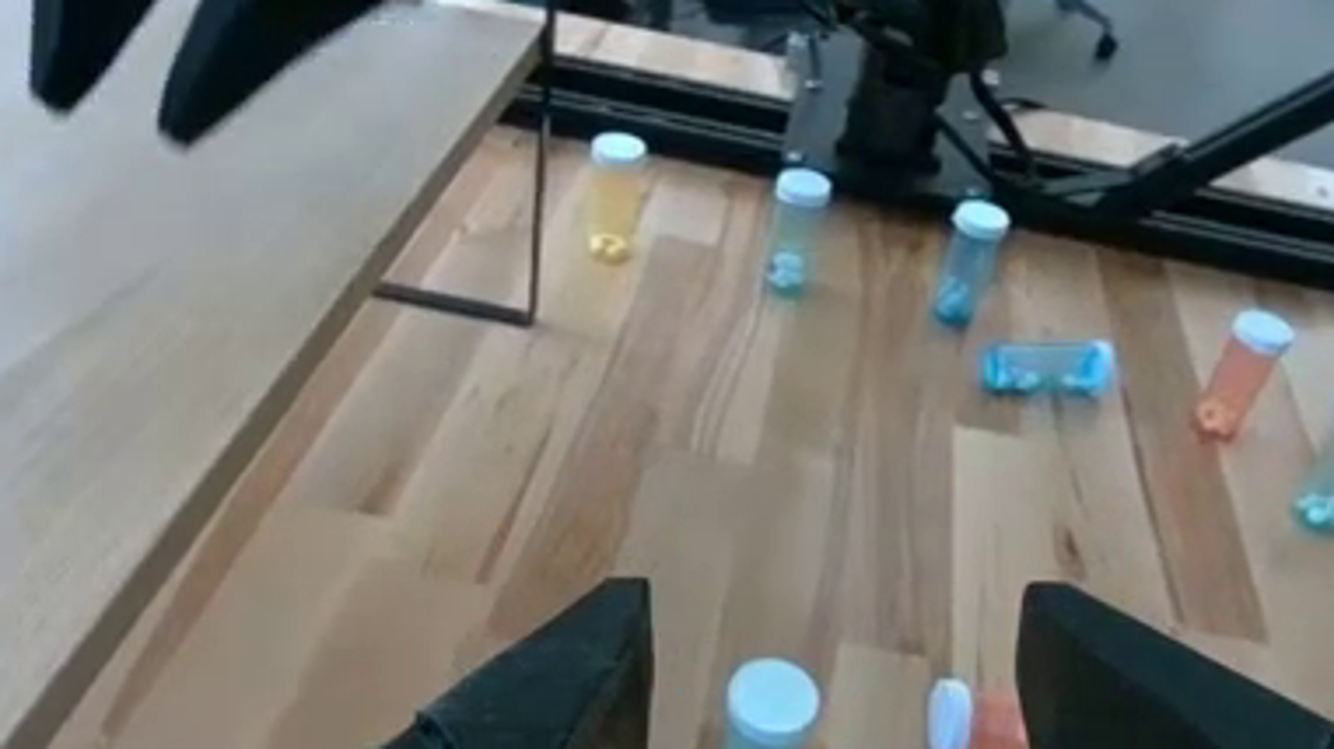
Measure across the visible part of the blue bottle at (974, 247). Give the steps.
Real size: about 6.7 cm
Edges: (955, 328), (985, 202)
Size in the image = sqrt((985 - 955)^2 + (328 - 202)^2) = 130 px
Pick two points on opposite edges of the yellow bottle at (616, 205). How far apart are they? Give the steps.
Real size: about 6.6 cm
Edges: (616, 134), (616, 260)
Size in the image = 260 - 134 = 126 px
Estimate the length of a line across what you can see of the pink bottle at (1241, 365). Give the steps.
Real size: about 6.6 cm
Edges: (1201, 432), (1272, 316)
Size in the image = sqrt((1272 - 1201)^2 + (432 - 316)^2) = 136 px
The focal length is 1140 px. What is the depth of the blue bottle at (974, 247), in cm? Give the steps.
Distance = focal length * real size / size in the image = 1140 * 6.7 / 130 = 58.8 cm
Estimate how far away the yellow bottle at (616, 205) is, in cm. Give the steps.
Distance = focal length * real size / size in the image = 1140 * 6.6 / 126 = 59.7 cm
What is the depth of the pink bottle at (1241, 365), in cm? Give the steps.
Distance = focal length * real size / size in the image = 1140 * 6.6 / 136 = 55.3 cm
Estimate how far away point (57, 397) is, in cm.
25.6
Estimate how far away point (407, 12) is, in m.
0.441
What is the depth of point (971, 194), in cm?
66.5
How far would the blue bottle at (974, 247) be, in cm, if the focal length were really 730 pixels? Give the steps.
Distance = focal length * real size / size in the image = 730 * 6.7 / 130 = 37.6 cm
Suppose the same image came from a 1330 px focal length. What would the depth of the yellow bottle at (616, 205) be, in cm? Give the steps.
Distance = focal length * real size / size in the image = 1330 * 6.6 / 126 = 69.7 cm
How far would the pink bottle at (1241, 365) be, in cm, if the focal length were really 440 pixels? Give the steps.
Distance = focal length * real size / size in the image = 440 * 6.6 / 136 = 21.4 cm
